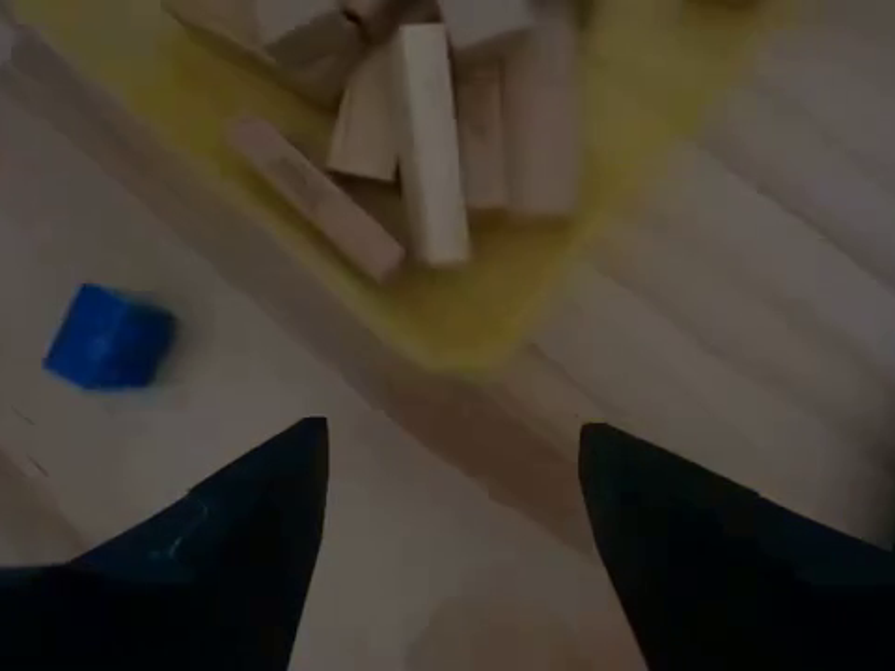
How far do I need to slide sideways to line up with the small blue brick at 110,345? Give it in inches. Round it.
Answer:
4 in left.
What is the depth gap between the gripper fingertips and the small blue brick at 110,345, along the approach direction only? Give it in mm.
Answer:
86 mm.
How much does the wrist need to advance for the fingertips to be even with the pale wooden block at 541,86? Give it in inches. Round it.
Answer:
5 in.
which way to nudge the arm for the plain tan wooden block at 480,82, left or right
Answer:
Right.
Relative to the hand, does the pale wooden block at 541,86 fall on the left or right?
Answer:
Right.
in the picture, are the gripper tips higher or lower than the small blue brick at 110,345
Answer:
Lower.
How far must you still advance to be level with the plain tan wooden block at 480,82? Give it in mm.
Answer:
112 mm.
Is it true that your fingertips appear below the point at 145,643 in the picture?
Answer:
No.
